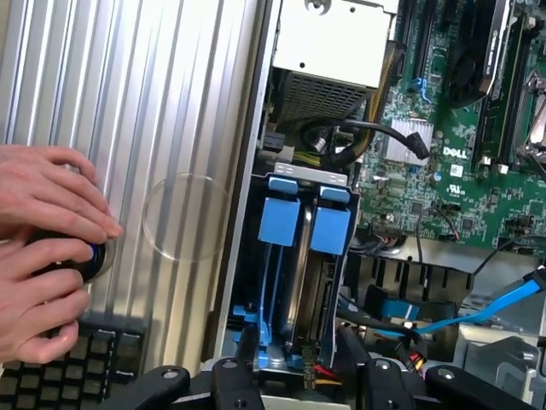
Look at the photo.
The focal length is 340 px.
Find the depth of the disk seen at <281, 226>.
Its depth is about 20 centimeters.
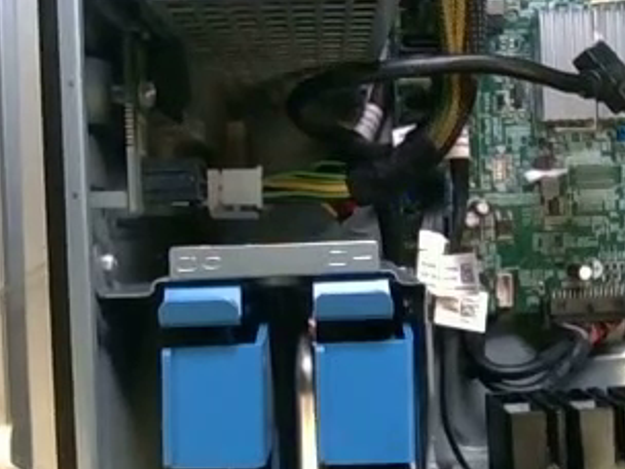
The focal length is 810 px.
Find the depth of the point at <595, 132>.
Its depth is about 31 centimeters.
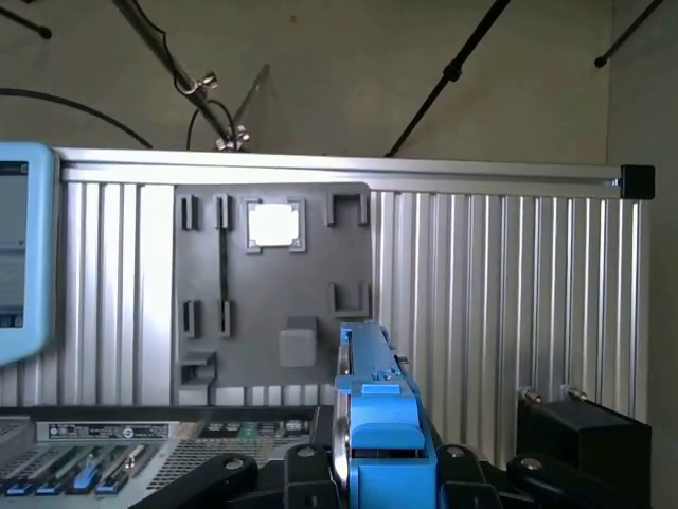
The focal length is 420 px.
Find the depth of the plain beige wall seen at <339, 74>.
Its depth is about 129 centimeters.
